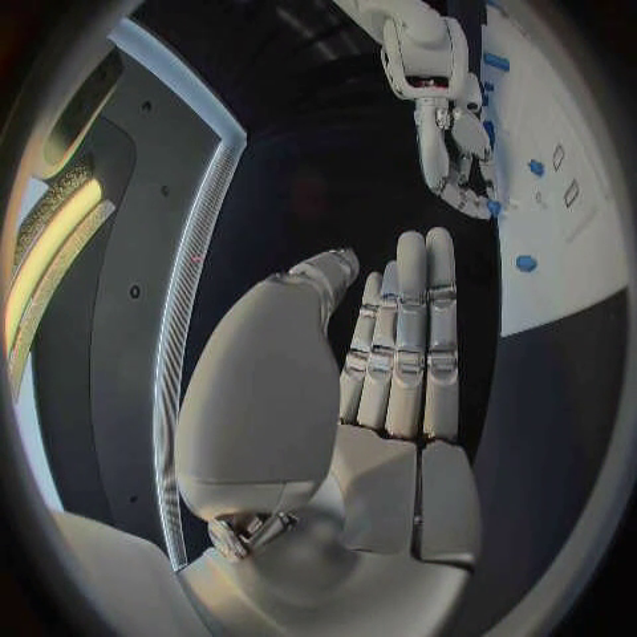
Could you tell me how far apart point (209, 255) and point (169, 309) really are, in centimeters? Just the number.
45
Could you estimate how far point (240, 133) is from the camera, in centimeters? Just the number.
129
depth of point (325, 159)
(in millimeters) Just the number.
881
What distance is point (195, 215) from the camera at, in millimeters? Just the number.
1147
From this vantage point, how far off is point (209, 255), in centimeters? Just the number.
124
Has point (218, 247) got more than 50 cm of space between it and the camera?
yes
